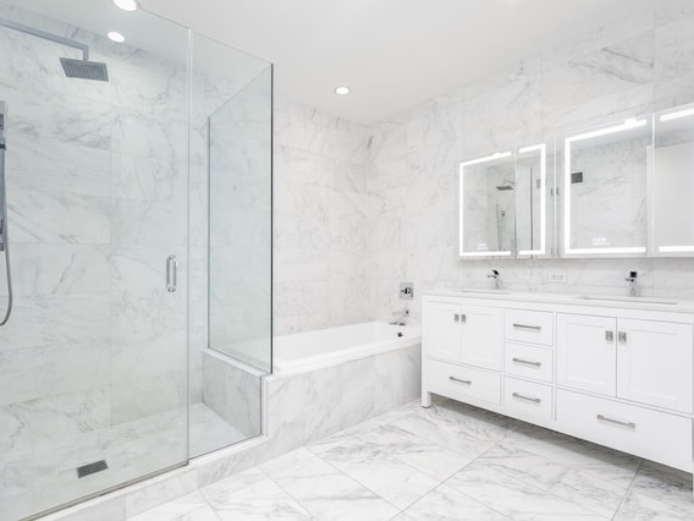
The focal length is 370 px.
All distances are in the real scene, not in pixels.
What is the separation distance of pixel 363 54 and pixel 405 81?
521mm

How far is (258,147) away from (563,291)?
7.35 ft

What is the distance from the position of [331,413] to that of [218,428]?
2.27 ft

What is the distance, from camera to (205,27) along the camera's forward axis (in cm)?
232

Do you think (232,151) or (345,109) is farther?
(345,109)

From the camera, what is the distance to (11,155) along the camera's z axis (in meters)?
1.69

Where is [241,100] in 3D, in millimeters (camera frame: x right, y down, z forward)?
(-705, -1061, 2461)

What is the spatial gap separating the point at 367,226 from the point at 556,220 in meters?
1.83

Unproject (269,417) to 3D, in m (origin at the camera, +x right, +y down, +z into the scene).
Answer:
(-0.44, 0.88, 2.08)

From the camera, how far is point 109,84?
6.31ft

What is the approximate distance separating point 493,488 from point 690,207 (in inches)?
71.0

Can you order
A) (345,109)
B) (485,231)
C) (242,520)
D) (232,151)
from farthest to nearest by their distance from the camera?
(345,109) > (485,231) > (232,151) > (242,520)

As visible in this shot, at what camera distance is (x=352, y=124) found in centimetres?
380

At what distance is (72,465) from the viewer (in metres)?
1.69

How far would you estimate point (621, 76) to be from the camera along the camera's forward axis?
2305 mm

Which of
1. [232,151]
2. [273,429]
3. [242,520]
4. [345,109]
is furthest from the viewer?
[345,109]

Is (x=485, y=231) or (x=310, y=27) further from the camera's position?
(x=485, y=231)

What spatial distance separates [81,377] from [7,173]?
1061mm

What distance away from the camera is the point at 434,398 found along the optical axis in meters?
3.01

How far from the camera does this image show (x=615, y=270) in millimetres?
2320

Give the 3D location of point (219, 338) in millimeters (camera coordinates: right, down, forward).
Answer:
(-855, 518, 2468)

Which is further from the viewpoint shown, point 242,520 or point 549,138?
point 549,138

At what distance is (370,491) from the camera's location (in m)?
1.78
